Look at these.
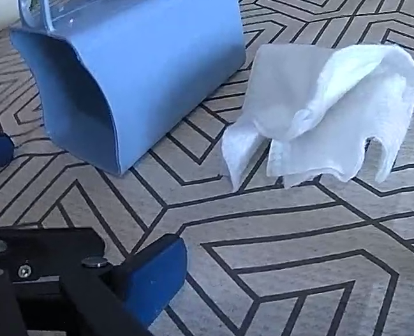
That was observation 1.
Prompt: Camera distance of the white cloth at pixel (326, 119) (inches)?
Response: 7.3

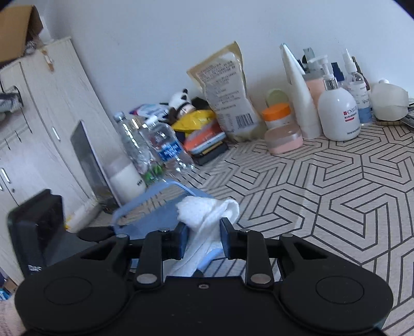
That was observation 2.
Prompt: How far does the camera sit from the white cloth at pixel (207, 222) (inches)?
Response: 4.9

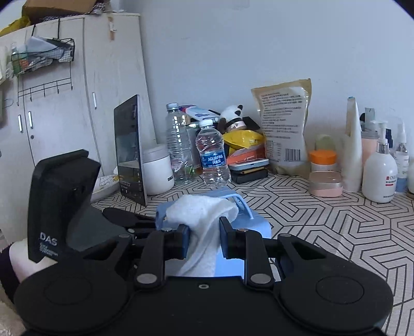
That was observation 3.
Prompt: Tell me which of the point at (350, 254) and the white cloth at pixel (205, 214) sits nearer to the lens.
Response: white cloth at pixel (205, 214)

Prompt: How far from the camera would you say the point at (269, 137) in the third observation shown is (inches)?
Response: 17.6

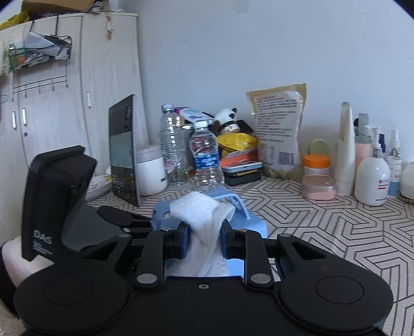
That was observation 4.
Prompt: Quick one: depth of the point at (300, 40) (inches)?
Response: 15.4

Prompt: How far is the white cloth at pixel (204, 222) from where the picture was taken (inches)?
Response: 4.8

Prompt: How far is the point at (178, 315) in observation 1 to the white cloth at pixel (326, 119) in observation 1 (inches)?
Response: 3.8

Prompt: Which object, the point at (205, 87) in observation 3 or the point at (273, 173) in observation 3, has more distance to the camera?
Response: point at (205, 87) in observation 3

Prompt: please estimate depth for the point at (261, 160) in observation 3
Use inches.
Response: 18.0

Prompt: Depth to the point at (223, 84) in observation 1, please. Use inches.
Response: 10.3

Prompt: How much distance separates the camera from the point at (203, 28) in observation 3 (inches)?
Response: 24.0

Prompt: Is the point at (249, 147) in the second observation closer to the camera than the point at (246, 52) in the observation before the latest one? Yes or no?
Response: Yes.

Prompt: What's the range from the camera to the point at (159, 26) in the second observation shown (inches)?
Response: 19.6

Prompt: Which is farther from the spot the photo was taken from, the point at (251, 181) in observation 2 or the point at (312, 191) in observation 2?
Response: point at (251, 181) in observation 2

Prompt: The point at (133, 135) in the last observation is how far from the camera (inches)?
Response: 14.9

